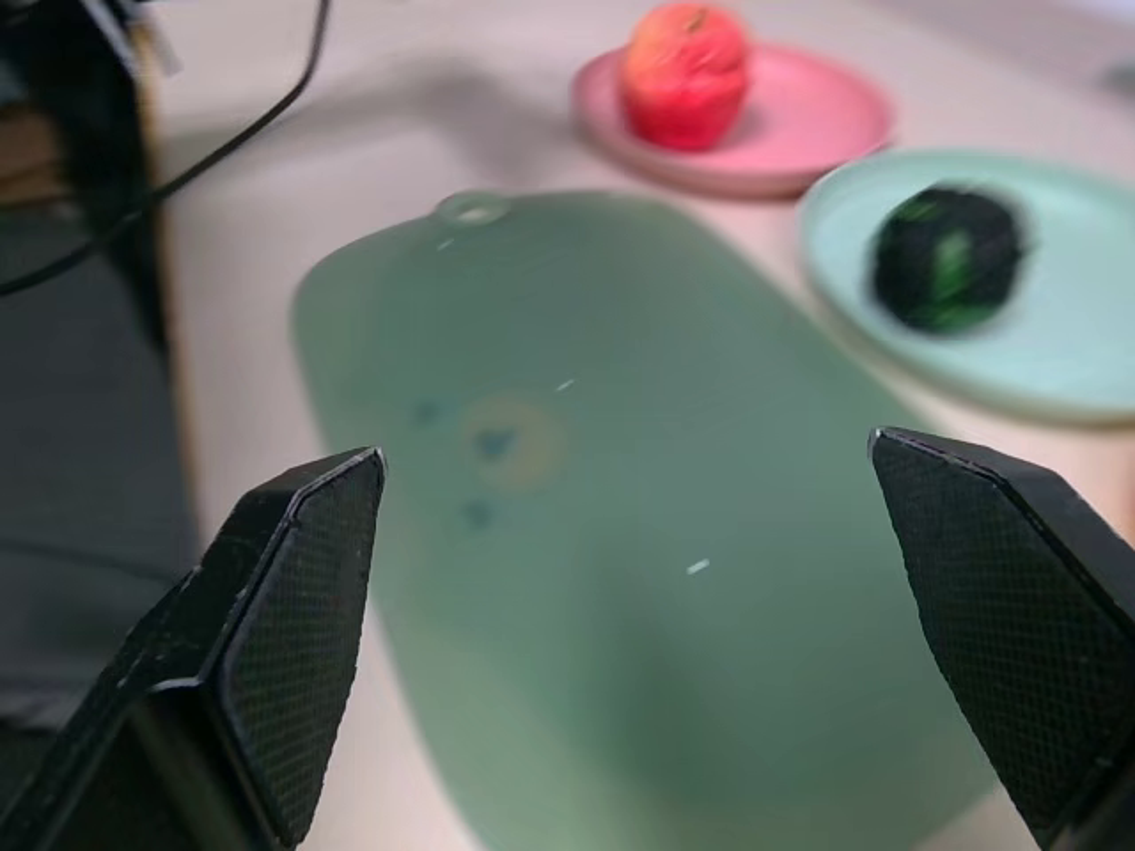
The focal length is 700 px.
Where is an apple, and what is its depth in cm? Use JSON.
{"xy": [683, 75], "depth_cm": 38.8}
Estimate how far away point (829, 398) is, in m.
0.287
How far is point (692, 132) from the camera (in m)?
0.409
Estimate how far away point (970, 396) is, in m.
0.289
